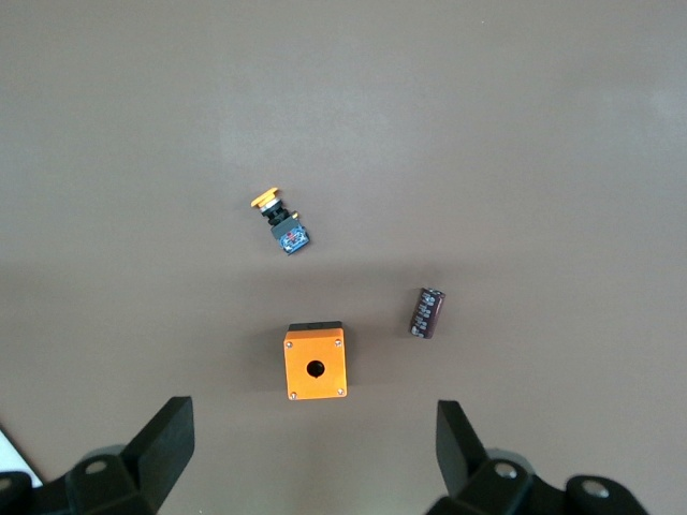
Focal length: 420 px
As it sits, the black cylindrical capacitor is 28 mm tall.
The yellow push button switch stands 63 mm high.
